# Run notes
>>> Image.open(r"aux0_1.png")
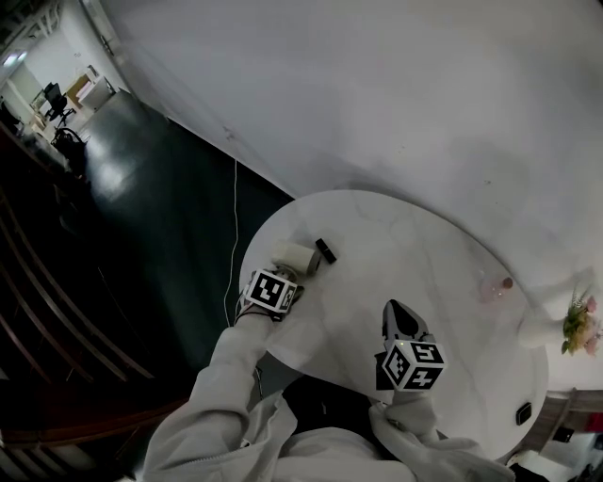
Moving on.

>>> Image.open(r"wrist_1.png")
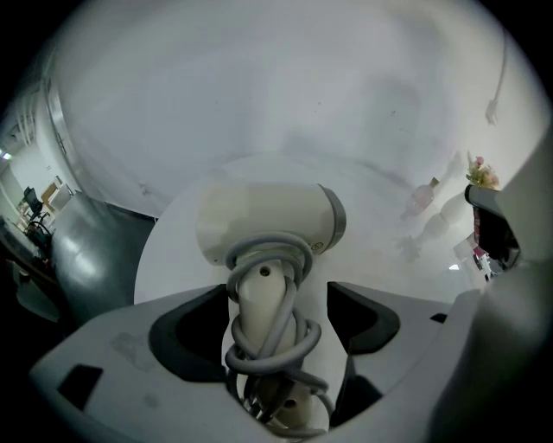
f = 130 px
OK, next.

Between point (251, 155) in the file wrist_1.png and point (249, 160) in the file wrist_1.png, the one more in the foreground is point (249, 160) in the file wrist_1.png.
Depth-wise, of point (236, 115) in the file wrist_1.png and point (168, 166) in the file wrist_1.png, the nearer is point (236, 115) in the file wrist_1.png.
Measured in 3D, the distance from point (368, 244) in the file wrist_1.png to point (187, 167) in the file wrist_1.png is 723 millimeters.
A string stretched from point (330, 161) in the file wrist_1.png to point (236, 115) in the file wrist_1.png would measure 342 millimeters.
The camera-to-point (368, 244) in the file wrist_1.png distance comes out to 174 millimeters.
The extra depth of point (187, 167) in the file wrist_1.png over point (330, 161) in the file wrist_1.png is 161 millimeters.
